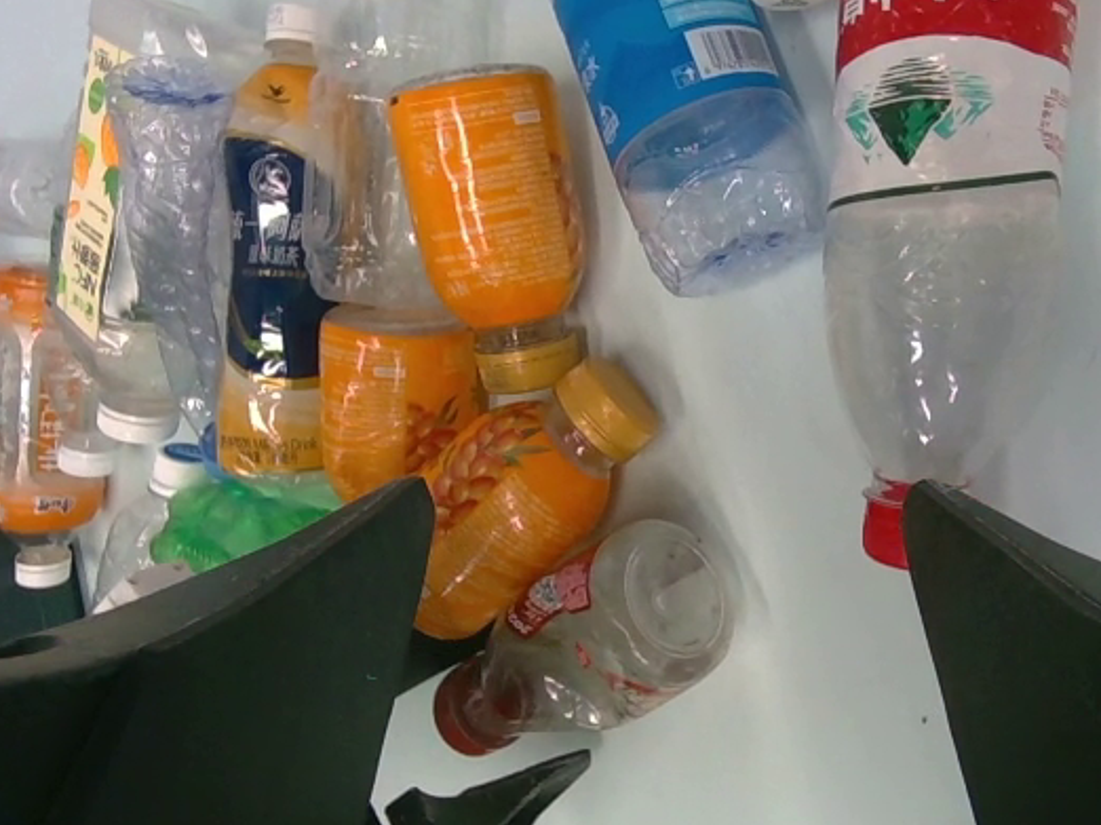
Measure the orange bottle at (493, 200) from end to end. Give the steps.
Real size ≈ 10.5 cm
Edge pixels: (463, 71), (532, 359)
Size in the image = √((532 - 463)² + (359 - 71)²) = 296 px
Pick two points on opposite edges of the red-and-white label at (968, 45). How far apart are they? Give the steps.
Real size ≈ 5.7 cm
Edge pixels: (840, 42), (1070, 49)
Size in the image = √((1070 - 840)² + (49 - 42)²) = 230 px
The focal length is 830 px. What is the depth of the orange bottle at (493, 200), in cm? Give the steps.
Distance from the camera = focal length × real size / size in the image = 830 × 10.5 / 296 = 29.4 cm
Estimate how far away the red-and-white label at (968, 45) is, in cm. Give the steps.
Distance from the camera = focal length × real size / size in the image = 830 × 5.7 / 230 = 20.6 cm
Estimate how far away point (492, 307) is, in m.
0.306
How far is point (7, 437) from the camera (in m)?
0.519
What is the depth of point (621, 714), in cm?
31.1
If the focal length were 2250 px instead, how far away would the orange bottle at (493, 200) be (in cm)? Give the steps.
Distance from the camera = focal length × real size / size in the image = 2250 × 10.5 / 296 = 79.8 cm
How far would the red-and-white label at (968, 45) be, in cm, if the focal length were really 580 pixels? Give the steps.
Distance from the camera = focal length × real size / size in the image = 580 × 5.7 / 230 = 14.4 cm
